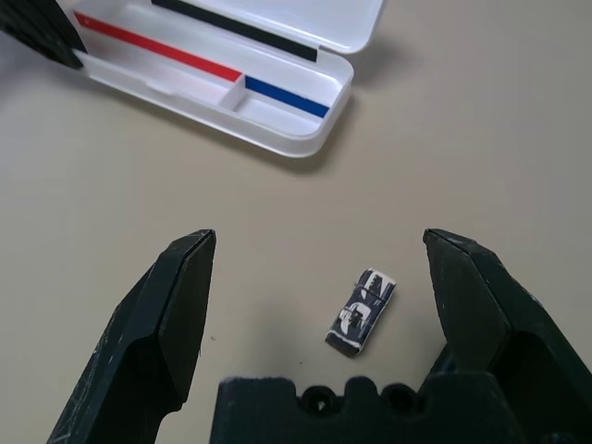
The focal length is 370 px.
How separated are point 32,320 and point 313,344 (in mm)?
133

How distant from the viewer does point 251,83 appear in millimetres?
246

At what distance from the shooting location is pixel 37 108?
0.747ft

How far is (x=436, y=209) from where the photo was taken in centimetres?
21.6

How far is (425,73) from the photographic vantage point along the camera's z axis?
27.4 centimetres

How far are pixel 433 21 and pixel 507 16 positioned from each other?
7.4cm

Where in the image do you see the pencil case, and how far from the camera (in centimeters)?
[231,87], 23.5 centimeters

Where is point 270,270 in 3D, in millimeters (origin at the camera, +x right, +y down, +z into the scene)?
(-10, 25, 191)

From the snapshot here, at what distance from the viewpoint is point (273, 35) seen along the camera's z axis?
262 millimetres

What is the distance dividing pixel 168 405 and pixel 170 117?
0.194 meters

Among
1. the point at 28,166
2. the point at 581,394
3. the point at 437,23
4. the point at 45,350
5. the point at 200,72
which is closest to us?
the point at 581,394

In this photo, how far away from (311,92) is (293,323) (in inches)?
6.14

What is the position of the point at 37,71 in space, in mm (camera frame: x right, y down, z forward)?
(-171, -102, 244)

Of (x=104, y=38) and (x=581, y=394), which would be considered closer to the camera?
(x=581, y=394)

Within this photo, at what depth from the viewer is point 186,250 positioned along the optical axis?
0.099 meters

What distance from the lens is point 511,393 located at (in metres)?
0.080

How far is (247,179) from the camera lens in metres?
0.218

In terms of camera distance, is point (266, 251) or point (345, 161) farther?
point (345, 161)
